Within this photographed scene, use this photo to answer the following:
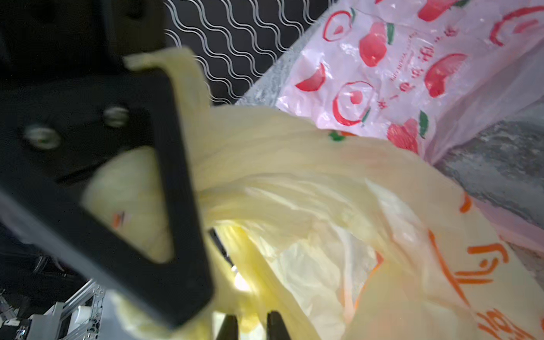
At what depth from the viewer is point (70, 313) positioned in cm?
77.6

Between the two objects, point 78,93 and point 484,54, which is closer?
point 78,93

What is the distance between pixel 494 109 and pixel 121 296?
1.156ft

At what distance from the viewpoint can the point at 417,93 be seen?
333mm

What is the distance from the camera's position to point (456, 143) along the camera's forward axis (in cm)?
28.9

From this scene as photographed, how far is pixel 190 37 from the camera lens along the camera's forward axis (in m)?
0.56

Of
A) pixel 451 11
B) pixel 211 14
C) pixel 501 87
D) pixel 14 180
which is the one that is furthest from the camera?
pixel 211 14

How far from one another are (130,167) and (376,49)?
1.302ft

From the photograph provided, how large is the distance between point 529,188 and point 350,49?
0.913 ft

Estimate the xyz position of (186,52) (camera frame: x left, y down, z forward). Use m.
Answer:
(0.033, -0.042, 0.099)

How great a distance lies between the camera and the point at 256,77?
664 mm

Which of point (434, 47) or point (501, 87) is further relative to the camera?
point (434, 47)

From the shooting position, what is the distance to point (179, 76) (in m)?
0.10

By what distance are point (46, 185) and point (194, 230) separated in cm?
3.9

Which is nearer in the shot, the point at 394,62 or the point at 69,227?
the point at 69,227

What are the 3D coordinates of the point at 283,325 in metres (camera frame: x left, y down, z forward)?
(-0.003, 0.047, 0.082)

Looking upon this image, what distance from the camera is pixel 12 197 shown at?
0.194ft

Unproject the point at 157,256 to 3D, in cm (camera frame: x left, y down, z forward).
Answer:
(3.2, 2.3, 7.0)

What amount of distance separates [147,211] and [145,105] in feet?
0.11

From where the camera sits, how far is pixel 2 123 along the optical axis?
0.06 m

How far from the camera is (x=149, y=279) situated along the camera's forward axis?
0.209ft

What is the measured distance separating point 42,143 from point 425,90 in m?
0.37

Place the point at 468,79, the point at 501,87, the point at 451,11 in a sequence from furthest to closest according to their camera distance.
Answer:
the point at 451,11
the point at 468,79
the point at 501,87
